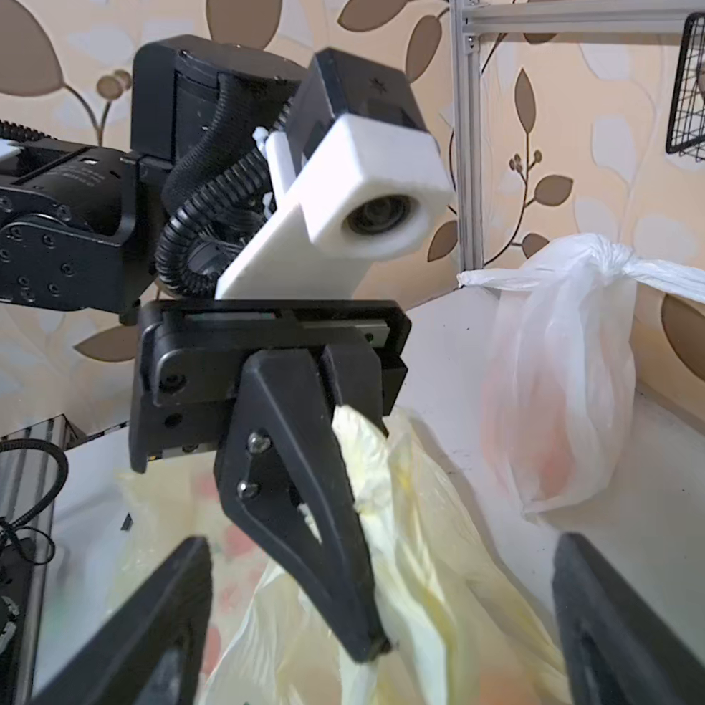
[request] Is the target, the knotted white bag located at <564, 377>, left or right of where the fingers are?
[reply] Right.
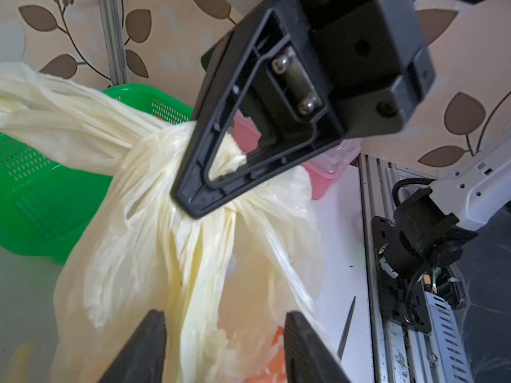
[request] Is the target, the knot located at <153, 146>, left or right of where the fingers are?
[reply] Left.
